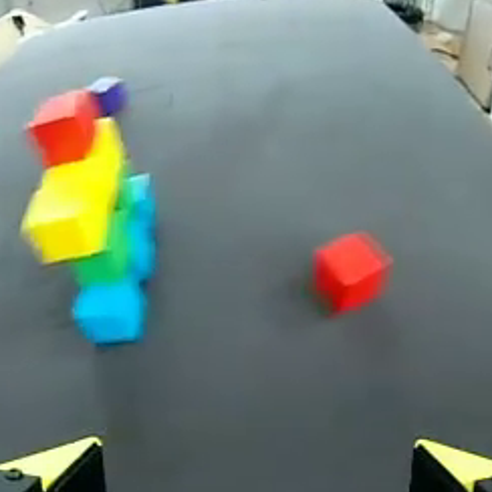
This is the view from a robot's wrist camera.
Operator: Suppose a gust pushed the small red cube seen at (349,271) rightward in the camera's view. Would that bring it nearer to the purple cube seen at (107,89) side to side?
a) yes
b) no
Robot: b) no
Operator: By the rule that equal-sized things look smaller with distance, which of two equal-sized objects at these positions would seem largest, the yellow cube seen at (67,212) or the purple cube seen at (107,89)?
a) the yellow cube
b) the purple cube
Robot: a) the yellow cube
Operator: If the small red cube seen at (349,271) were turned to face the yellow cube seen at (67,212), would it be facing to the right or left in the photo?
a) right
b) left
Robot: b) left
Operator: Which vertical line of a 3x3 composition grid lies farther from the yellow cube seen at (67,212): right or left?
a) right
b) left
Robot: a) right
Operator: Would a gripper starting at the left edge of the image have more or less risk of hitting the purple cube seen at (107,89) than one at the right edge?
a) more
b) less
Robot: a) more
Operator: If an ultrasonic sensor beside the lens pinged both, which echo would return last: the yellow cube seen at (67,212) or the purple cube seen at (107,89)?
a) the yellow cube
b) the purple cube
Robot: b) the purple cube
